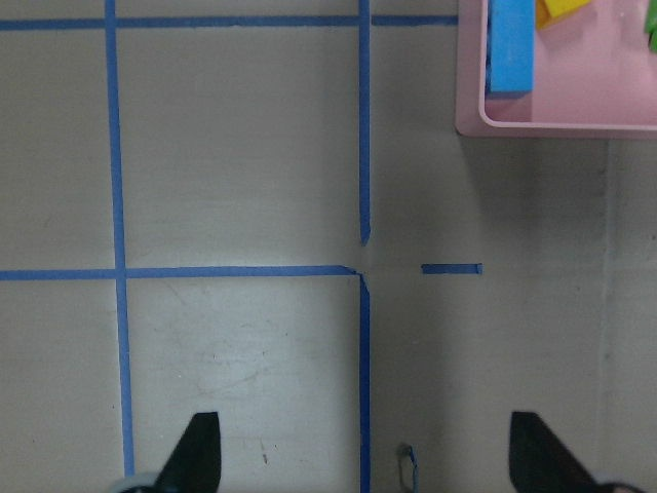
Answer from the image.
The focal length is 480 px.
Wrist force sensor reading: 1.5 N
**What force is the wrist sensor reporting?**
1.5 N

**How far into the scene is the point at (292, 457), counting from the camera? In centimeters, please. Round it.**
49

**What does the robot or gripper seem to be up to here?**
It may be getting ready to pick up or sort the colourful pieces in the bin, though no grasp is happening yet.

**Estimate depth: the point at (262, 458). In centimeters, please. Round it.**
49

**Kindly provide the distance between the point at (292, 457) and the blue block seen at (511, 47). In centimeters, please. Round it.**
44

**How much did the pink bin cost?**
Can't tell from a photo.

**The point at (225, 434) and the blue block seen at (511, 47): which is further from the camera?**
point at (225, 434)

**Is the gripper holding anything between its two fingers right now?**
No, nothing is held between the fingers.

